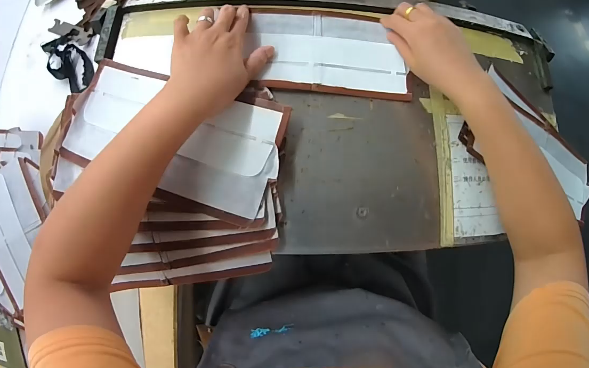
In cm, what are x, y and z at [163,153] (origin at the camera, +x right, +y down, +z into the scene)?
(-10.5, -2.4, 24.8)

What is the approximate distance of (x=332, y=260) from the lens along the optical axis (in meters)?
0.497

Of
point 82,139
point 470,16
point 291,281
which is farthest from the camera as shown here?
point 291,281

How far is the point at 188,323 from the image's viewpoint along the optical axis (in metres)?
0.511

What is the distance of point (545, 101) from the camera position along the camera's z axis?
369 millimetres

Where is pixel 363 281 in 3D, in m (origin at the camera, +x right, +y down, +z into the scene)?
(0.108, 0.153, 0.489)

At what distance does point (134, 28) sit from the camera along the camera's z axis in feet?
1.118

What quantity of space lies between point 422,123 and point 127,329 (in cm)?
49.7

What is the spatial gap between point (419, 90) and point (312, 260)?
0.292 metres

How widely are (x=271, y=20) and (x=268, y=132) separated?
14.2 cm

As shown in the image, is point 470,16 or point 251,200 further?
point 470,16

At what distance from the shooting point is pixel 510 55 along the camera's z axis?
1.213 feet

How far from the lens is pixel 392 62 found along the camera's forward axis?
0.351m

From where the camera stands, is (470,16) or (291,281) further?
(291,281)

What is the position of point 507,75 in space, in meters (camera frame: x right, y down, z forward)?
(0.298, -0.143, 0.367)

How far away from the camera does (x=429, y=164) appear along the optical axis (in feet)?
1.127

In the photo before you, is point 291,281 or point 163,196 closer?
point 163,196

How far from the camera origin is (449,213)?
1.117ft

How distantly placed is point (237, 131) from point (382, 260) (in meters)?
0.334

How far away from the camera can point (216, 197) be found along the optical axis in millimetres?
302

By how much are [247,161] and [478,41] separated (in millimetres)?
346

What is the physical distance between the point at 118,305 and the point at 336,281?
13.30 inches

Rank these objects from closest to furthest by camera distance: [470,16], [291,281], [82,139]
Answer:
1. [82,139]
2. [470,16]
3. [291,281]
